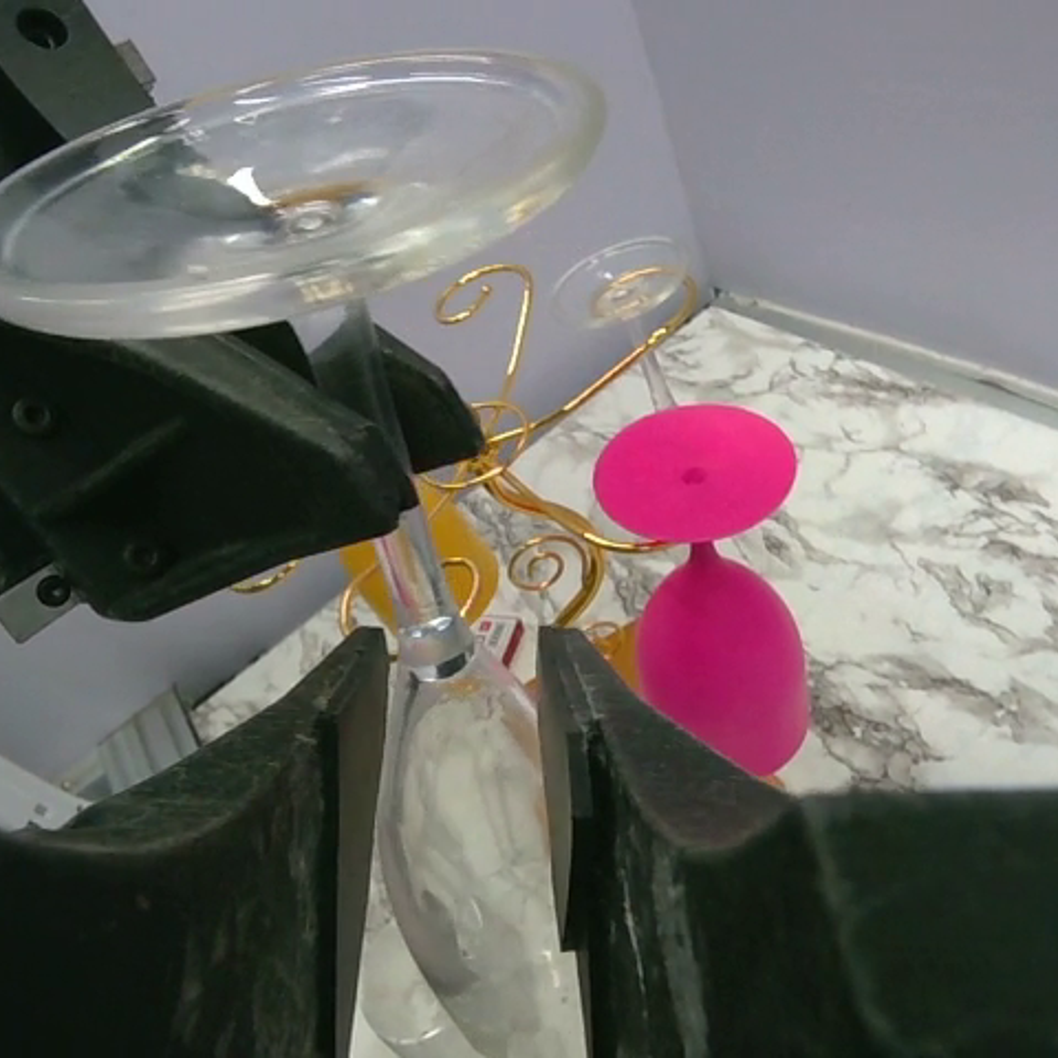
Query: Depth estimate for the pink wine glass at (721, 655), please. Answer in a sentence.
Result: The pink wine glass at (721, 655) appears at a camera distance of 36.8 cm.
